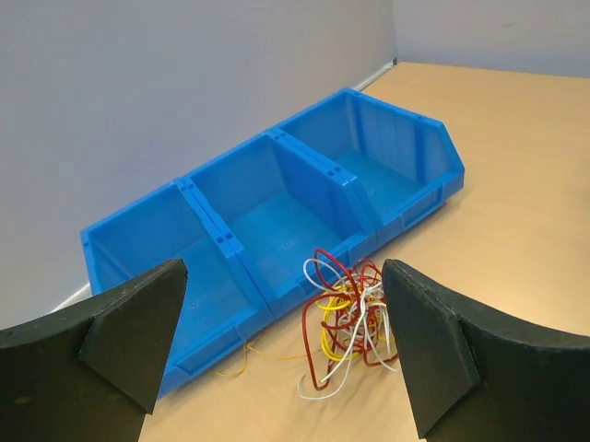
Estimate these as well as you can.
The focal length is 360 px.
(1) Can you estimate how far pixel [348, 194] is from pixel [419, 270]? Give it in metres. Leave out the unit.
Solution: 0.127
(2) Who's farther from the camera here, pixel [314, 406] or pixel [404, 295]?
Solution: pixel [314, 406]
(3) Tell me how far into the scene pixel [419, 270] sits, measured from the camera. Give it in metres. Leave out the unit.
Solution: 0.437
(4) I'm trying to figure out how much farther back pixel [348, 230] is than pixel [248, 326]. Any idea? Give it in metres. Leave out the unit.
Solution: 0.082
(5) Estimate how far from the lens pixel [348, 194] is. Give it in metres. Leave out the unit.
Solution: 0.426
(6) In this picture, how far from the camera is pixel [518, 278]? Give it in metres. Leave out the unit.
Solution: 0.396
